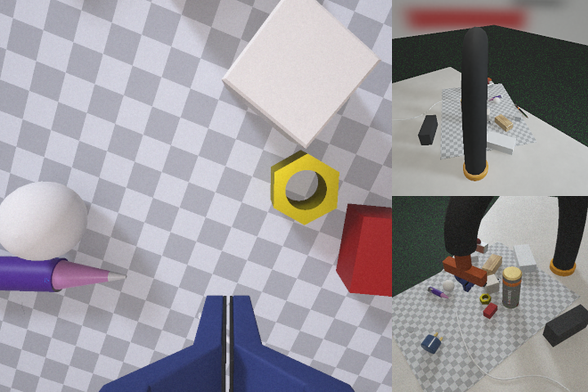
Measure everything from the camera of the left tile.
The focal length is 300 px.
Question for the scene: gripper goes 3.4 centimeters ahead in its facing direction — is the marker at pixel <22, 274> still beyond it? Yes
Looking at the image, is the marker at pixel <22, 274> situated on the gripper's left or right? Left
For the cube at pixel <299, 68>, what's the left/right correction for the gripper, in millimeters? Right 27 millimeters
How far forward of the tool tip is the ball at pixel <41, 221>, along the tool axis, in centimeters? 3.6 centimeters
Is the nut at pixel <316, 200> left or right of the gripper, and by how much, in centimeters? Right 4.6 centimeters
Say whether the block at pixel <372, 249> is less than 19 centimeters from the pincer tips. Yes
